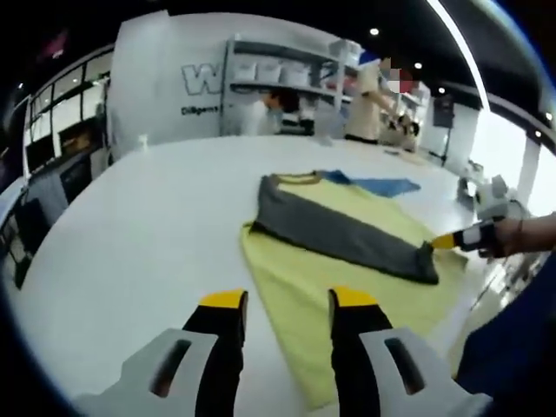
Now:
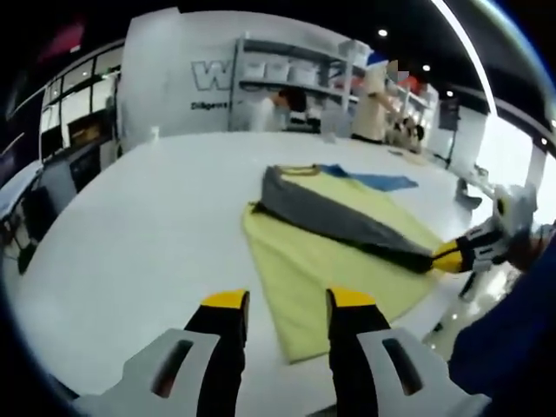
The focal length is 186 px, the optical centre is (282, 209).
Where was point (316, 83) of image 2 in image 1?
[308, 84]
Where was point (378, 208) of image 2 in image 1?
[386, 217]
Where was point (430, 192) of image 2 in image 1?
[433, 194]
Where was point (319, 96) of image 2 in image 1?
[311, 97]
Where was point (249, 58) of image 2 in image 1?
[240, 60]
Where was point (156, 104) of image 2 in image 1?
[146, 110]
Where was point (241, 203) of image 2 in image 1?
[237, 222]
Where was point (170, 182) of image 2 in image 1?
[158, 196]
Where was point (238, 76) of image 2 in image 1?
[229, 78]
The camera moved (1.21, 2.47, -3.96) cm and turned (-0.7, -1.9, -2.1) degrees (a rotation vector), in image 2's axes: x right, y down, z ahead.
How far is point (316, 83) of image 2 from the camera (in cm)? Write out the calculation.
In image 1: (308, 84)
Lens distortion: too large to triangulate
Depth by eye ≈ 261.8 cm
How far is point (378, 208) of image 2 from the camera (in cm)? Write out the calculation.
In image 1: (386, 217)
Lens distortion: too large to triangulate
Depth by eye ≈ 37.1 cm
